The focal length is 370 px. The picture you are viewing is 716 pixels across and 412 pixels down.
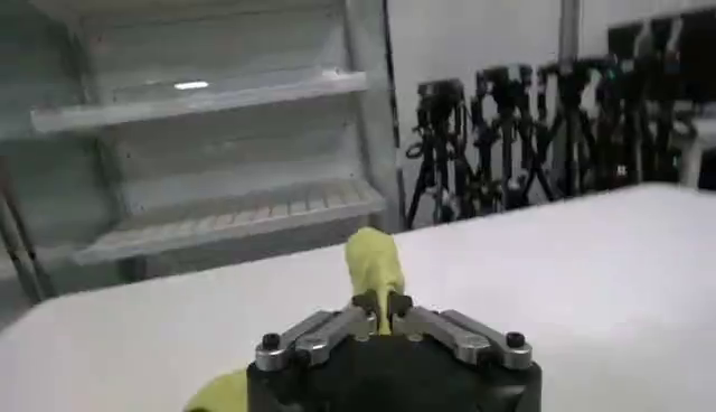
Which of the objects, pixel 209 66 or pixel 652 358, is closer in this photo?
pixel 652 358

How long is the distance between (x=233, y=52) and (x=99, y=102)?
48.4 centimetres

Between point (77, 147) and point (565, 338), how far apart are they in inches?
53.75

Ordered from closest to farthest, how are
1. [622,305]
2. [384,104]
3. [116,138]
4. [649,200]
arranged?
[622,305] → [649,200] → [384,104] → [116,138]

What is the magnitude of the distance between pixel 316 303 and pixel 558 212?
1.610 ft

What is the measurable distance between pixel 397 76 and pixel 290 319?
1351 millimetres

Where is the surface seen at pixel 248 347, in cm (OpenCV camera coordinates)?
(-12.5, 15.5, 41.7)

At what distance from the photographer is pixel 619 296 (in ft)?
1.385

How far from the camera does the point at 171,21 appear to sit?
1.228 meters

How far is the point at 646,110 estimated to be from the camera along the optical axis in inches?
53.19

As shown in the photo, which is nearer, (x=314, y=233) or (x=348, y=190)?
(x=348, y=190)

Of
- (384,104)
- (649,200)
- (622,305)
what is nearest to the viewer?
(622,305)

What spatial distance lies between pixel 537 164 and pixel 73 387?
59.01 inches

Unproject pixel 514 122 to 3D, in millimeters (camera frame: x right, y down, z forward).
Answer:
(556, -316, 1321)

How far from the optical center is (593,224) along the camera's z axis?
0.620 m

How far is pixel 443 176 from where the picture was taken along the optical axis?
1.239 meters

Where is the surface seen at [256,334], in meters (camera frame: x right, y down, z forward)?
(-0.122, 0.147, 0.438)

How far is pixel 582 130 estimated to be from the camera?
1.386m

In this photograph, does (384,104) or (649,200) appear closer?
(649,200)

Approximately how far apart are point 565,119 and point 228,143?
4.124ft

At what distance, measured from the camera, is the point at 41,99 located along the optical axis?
1.002 m

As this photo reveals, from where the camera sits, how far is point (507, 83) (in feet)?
4.177

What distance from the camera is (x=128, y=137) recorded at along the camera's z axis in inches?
50.23
